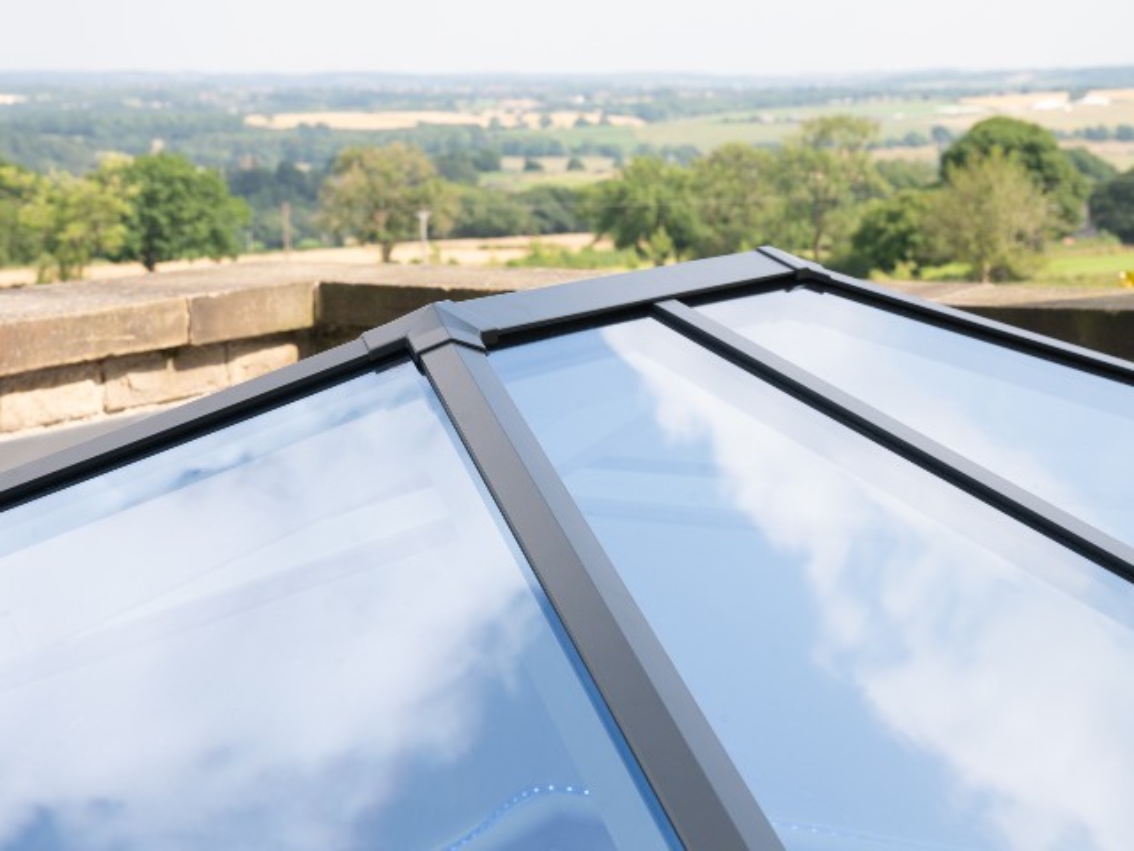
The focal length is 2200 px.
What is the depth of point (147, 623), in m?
3.67
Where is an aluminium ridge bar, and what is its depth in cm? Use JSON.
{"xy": [615, 295], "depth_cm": 417.1}
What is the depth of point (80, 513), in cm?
384.4
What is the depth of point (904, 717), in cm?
352.5
